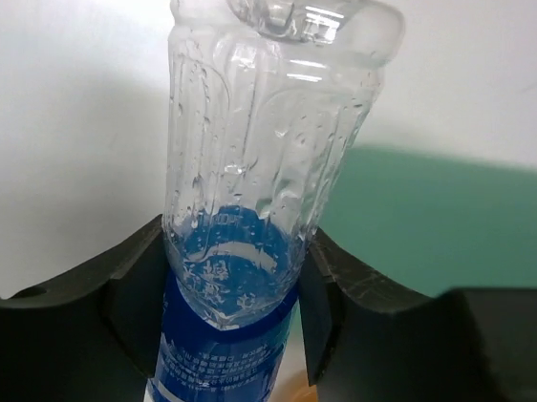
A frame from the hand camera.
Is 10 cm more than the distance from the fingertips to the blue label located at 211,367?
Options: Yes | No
Yes
